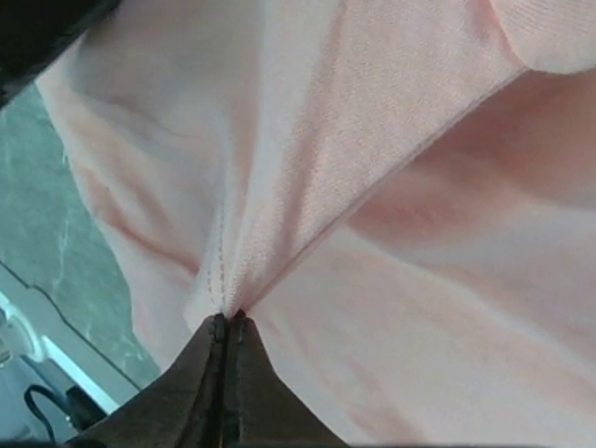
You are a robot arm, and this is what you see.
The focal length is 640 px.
Give me the depth of the cloth at column 369, row 92. Give it in millimetres. -> 173 mm
Estimate the distance between the camera and the surface at column 21, row 20. Give it in millimetres. -> 189 mm
Find the distance between the surface at column 519, row 190 and the camera. Give it in millimetres. -> 171 mm
Let me know the depth of the surface at column 124, row 361. Give it in millimetres. -> 444 mm
How much further away from here is the surface at column 190, row 199 than the surface at column 393, row 302 (millimetres)? -> 56 mm
How much distance separates the camera from the surface at column 322, row 286 (millimetres)? -> 247 mm
Please report the distance between the lens and the surface at column 173, row 297. Give it in millimetres. -> 334 mm
